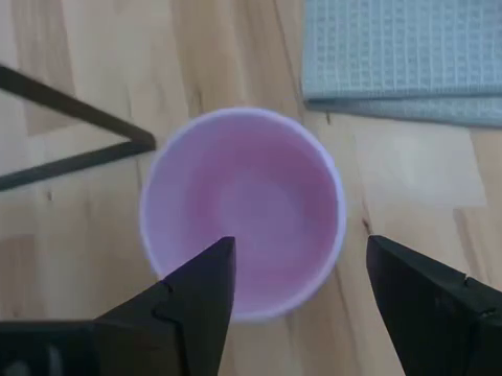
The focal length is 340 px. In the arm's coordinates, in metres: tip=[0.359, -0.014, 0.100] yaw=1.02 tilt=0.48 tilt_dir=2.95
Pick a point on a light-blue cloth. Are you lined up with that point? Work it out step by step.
Light-blue cloth: pixel (457, 62)
Where the gripper would land: (316, 234)
Error right in the picture ≈ 0.087 m
Error up in the picture ≈ 0.106 m
Picture right, in the arm's axes = (cos(yaw), sin(yaw)) = (cos(1.02), sin(1.02)) = (0.523, 0.852)
Picture up, in the arm's axes = (-sin(yaw), cos(yaw)) = (-0.852, 0.523)
Move = error right × picture right + error up × picture up = 0.087 × (0.523, 0.852) + 0.106 × (-0.852, 0.523) = (-0.045, 0.130) m
Goal = tip + move = (0.359, -0.014) + (-0.045, 0.130) = (0.314, 0.116) m
Distance to move = √((-0.045)² + 0.130²) = 0.138 m
Lined up (within 0.02 m)? 0.138 ≥ 0.02, so no
